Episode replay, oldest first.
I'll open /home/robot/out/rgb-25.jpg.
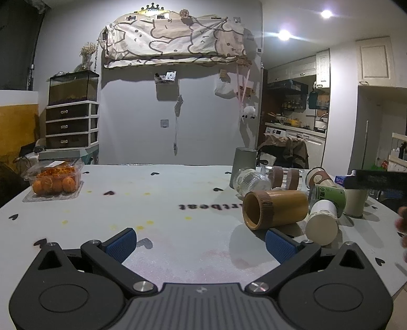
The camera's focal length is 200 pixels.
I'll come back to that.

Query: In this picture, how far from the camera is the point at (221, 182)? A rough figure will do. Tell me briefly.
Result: Maybe 587 millimeters.
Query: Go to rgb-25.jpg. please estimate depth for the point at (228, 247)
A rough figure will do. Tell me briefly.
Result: 291 millimeters or so.
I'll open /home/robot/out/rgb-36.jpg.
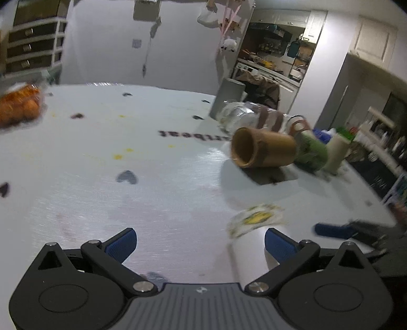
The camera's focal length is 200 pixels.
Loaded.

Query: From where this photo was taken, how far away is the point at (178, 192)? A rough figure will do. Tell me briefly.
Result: Looks like 255 millimeters.
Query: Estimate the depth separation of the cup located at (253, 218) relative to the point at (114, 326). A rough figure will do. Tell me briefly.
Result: It's 139 millimeters deeper.
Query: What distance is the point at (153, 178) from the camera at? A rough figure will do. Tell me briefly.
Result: 263 millimeters, roughly.
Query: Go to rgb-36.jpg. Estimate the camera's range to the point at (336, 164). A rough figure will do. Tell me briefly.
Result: 459 millimeters.
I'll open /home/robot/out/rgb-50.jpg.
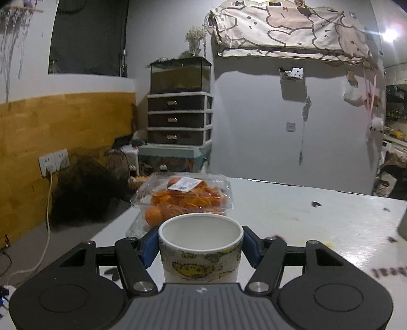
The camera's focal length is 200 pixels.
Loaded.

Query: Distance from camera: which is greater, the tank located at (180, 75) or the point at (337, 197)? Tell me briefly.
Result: The farther one is the tank located at (180, 75).
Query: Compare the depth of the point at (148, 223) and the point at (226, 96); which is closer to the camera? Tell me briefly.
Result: The point at (148, 223) is closer.
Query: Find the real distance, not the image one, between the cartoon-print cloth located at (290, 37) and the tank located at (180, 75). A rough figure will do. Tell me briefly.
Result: Just about 674 millimeters.
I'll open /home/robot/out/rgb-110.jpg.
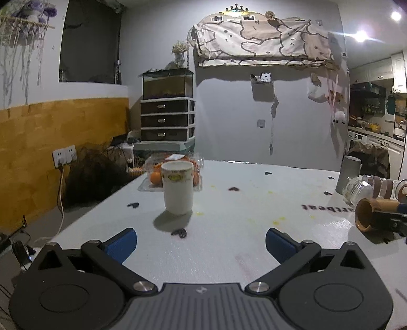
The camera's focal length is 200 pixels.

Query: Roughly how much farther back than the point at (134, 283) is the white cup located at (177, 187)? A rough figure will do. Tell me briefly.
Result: Looks like 311 millimeters.
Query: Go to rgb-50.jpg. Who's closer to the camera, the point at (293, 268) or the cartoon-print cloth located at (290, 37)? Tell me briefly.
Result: It's the point at (293, 268).
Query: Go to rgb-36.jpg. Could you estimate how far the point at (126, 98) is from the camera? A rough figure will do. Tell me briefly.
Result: The depth is 487 millimeters.
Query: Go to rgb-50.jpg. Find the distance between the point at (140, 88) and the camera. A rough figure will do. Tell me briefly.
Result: About 1246 millimeters from the camera.
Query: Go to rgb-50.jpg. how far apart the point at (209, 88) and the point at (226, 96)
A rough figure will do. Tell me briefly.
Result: roughly 104 millimeters
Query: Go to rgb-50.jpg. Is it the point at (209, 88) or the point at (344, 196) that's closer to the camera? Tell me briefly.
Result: The closer one is the point at (344, 196).
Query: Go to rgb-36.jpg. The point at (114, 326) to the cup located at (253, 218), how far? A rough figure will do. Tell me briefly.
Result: Looks like 156 millimeters.
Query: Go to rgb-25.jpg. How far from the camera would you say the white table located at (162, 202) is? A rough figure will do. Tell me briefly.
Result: Somewhere near 432 millimeters.
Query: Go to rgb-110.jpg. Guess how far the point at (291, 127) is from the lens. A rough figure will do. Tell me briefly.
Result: Roughly 1251 millimeters from the viewpoint.
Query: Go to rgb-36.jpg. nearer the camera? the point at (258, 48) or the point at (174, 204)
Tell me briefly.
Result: The point at (174, 204) is in front.
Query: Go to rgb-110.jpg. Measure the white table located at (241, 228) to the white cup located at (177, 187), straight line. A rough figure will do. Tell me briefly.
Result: Just about 145 millimeters.
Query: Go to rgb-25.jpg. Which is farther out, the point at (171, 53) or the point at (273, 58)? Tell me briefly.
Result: It's the point at (273, 58).
